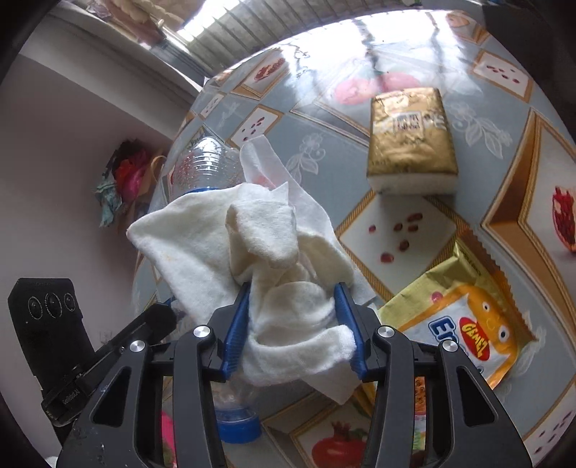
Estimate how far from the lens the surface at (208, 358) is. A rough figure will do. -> 7cm
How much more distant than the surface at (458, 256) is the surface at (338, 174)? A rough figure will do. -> 6cm
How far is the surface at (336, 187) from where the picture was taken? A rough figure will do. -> 16cm
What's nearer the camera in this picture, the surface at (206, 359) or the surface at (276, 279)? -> the surface at (206, 359)
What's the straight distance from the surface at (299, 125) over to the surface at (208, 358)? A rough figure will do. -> 20cm
